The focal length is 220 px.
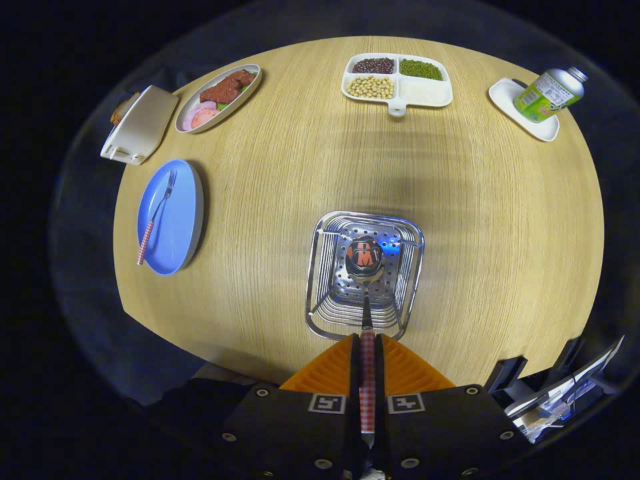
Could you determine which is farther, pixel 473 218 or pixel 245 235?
pixel 245 235

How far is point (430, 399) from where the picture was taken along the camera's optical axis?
0.169ft

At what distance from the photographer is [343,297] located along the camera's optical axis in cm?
22.7

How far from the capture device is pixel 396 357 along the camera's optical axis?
0.324 feet

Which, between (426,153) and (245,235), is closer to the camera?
(426,153)

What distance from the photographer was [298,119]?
0.842 ft

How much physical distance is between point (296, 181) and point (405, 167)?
128 mm

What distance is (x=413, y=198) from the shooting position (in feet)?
0.707

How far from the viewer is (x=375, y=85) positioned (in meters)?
0.213

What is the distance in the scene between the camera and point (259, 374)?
0.907 feet

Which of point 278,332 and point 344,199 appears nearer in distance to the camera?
point 344,199

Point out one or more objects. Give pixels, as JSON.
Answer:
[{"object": "wire cutlery holder", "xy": [323, 267]}, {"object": "green can", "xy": [549, 93]}, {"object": "white lidded box", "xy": [139, 125]}, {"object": "blue plate", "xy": [179, 220]}, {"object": "small white tray", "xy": [503, 93]}, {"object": "spoon", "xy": [367, 373]}]

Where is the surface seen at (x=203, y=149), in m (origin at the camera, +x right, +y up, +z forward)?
(-0.209, 0.173, 0.304)

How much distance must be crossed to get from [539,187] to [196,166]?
0.513 m

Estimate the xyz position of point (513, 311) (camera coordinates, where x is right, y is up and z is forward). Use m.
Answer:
(0.231, -0.101, 0.176)

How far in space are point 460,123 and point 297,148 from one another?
0.212m

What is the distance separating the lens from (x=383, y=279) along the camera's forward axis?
214mm

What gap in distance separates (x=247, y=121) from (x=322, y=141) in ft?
0.472
